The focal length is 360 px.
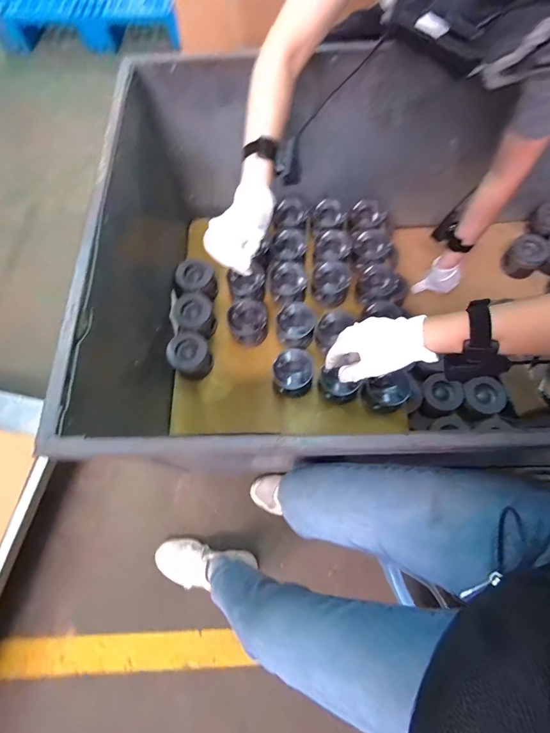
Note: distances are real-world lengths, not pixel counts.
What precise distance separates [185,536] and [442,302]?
1.022 meters

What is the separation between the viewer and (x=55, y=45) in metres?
1.712

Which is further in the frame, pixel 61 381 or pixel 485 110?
pixel 485 110

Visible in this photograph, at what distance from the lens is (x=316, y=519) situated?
51.6 cm

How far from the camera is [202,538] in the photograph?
0.992 meters

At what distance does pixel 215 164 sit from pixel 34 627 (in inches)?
49.30

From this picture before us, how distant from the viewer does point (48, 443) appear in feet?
1.337

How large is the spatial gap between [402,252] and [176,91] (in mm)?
703

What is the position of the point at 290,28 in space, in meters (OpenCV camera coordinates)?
(0.024, -0.524, 0.553)

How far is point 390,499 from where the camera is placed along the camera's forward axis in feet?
1.613

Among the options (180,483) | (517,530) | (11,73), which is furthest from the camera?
(11,73)

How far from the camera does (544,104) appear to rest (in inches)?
22.39

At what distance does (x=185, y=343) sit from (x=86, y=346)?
22.1cm

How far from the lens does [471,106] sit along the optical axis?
692 millimetres

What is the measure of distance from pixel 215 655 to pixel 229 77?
1.307 metres

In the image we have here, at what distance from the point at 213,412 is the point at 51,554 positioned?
60.7 centimetres

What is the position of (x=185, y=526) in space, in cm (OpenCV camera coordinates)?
(-25.0, 44.7, 99.9)

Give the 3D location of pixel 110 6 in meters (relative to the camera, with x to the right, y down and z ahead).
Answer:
(-0.785, -1.716, 1.701)

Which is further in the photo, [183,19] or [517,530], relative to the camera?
[183,19]

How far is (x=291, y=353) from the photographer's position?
76.5 centimetres

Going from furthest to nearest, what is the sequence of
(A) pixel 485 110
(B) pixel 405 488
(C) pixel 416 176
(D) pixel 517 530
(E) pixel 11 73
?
(E) pixel 11 73, (C) pixel 416 176, (A) pixel 485 110, (B) pixel 405 488, (D) pixel 517 530

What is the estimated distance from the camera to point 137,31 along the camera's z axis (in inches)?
64.86

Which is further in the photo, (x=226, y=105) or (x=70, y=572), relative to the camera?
(x=70, y=572)
